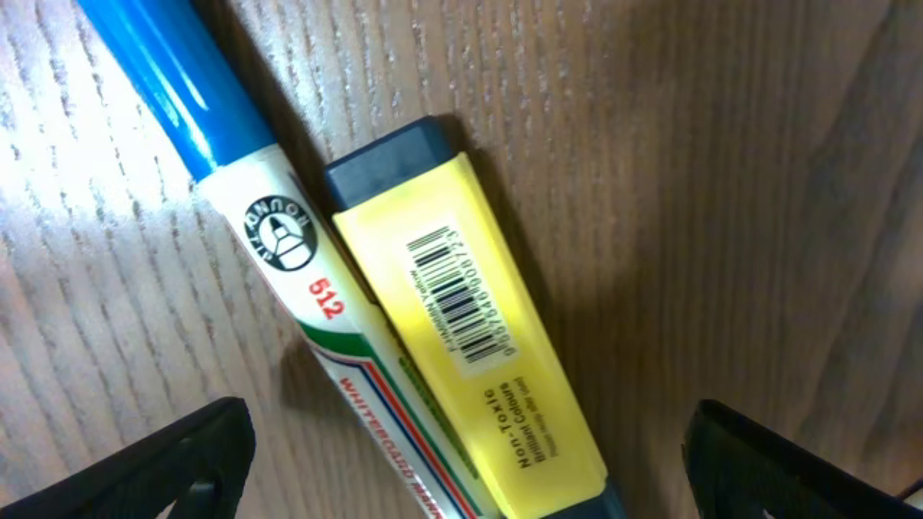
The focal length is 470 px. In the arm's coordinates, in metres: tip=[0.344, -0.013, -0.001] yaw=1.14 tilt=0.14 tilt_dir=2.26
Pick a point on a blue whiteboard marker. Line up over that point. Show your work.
Blue whiteboard marker: at (276, 247)
Where the gripper would land: (460, 425)
Error right in the image ≈ -0.032 m
Error up in the image ≈ 0.038 m
Image right, in the arm's axes = (cos(yaw), sin(yaw)) = (cos(1.14), sin(1.14)) = (0.418, 0.909)
Image up, in the arm's axes = (-sin(yaw), cos(yaw)) = (-0.909, 0.418)
Move = error right × image right + error up × image up = -0.032 × (0.418, 0.909) + 0.038 × (-0.909, 0.418) = (-0.048, -0.013) m
Goal = tip + move = (0.344, -0.013) + (-0.048, -0.013) = (0.296, -0.026) m
Distance to move = √((-0.048)² + (-0.013)²) = 0.050 m
Lined up before moving (within 0.02 m)? 0.050 ≥ 0.02, so no
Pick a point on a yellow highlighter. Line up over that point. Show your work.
Yellow highlighter: at (463, 317)
Where the gripper would land: (460, 425)
Error right in the image ≈ 0.000 m
Error up in the image ≈ 0.025 m
Image right, in the arm's axes = (cos(yaw), sin(yaw)) = (cos(1.14), sin(1.14)) = (0.418, 0.909)
Image up, in the arm's axes = (-sin(yaw), cos(yaw)) = (-0.909, 0.418)
Move = error right × image right + error up × image up = 0.000 × (0.418, 0.909) + 0.025 × (-0.909, 0.418) = (-0.023, 0.010) m
Goal = tip + move = (0.344, -0.013) + (-0.023, 0.010) = (0.321, -0.003) m
Distance to move = √((-0.023)² + 0.010²) = 0.025 m
Lined up before moving (within 0.02 m)? 0.025 ≥ 0.02, so no
